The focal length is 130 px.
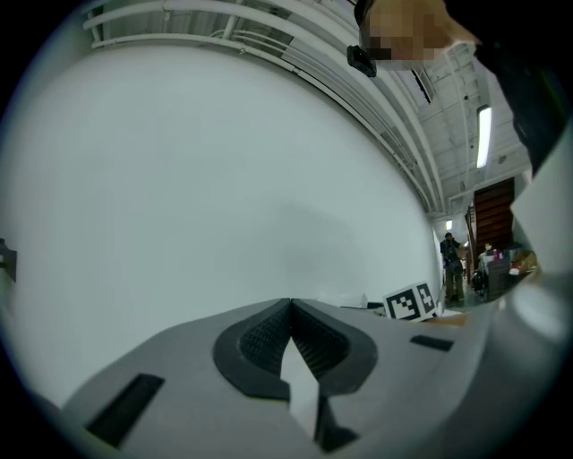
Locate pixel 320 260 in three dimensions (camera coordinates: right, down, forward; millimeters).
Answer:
(117, 112, 457)

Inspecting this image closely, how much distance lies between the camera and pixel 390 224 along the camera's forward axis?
851 mm

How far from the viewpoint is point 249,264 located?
0.340 m

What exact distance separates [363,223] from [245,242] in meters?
0.586

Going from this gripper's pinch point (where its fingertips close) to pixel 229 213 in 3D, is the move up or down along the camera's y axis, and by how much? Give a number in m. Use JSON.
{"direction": "up", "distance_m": 0.092}

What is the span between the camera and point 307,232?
456 millimetres

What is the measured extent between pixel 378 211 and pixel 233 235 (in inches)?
34.02

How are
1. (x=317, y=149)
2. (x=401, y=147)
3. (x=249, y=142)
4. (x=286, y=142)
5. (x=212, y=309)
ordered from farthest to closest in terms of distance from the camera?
(x=401, y=147)
(x=317, y=149)
(x=286, y=142)
(x=249, y=142)
(x=212, y=309)

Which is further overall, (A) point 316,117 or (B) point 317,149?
(A) point 316,117

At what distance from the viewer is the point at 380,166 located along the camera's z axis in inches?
41.28

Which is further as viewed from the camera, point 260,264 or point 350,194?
point 350,194

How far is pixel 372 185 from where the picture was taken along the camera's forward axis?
0.823 metres

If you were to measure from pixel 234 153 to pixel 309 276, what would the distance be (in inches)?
18.38

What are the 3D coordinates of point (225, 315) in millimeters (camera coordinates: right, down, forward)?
(-38, 54, 71)

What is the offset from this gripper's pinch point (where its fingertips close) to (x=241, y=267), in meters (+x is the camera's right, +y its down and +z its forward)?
(-0.126, 0.047, 0.218)

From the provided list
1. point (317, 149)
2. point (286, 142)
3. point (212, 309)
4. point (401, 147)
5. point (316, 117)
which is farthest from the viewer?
point (401, 147)

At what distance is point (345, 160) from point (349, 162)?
42mm

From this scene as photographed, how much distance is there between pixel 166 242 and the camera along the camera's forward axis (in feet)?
0.831

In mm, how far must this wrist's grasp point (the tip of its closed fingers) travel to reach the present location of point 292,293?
300

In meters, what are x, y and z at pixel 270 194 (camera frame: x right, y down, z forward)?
(-0.053, -0.106, 0.420)

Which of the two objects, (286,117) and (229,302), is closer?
(229,302)

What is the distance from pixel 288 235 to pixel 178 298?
33.9 centimetres

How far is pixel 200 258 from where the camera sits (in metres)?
0.286

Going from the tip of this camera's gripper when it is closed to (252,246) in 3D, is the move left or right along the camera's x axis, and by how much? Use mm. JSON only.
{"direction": "left", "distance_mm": 103}

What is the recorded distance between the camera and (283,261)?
388mm

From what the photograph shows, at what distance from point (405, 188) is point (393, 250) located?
118.0 cm

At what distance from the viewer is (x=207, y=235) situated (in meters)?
0.305
